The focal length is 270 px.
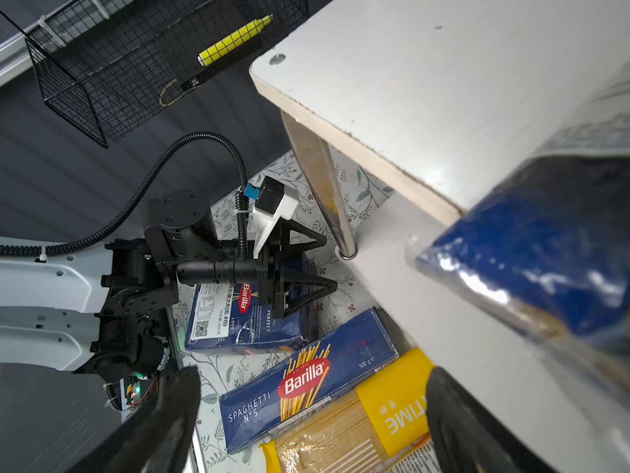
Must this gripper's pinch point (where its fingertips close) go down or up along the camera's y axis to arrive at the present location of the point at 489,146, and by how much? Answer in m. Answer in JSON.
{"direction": "up", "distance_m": 0.081}

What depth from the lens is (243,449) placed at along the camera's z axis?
380mm

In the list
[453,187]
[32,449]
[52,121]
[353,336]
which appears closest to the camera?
[453,187]

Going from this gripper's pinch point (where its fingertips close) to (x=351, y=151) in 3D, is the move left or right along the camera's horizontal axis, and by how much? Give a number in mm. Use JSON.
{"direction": "right", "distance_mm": 21}

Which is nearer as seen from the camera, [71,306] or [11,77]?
[71,306]

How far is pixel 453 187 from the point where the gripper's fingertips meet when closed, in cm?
8.6

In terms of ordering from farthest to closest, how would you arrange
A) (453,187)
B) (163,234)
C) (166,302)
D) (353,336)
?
(353,336), (166,302), (163,234), (453,187)

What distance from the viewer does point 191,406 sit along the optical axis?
0.290ft

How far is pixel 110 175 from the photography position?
0.554m

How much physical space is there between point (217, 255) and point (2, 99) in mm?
443

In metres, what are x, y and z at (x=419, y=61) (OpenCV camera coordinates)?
(0.056, -0.088, 0.140)

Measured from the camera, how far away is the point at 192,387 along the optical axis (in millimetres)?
89

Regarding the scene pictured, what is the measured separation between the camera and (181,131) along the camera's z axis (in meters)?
0.566

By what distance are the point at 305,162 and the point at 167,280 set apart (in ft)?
0.721

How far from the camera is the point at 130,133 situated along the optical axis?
522 mm

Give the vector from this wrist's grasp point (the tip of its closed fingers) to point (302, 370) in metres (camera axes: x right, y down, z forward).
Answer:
(-0.016, 0.129, 0.286)

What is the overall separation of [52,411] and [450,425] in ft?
2.453

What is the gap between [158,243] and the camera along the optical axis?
292 millimetres

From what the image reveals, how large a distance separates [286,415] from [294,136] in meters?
0.339

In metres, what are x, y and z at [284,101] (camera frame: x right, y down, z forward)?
(-0.020, -0.082, 0.171)

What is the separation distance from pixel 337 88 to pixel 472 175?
0.294 ft

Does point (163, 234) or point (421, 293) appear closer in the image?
point (163, 234)

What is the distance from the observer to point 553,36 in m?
0.121

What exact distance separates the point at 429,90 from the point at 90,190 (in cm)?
68.0

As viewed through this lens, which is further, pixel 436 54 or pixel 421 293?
pixel 421 293

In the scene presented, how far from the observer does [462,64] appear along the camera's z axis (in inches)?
5.11

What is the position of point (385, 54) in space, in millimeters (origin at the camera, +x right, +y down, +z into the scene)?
(41, -99, 152)
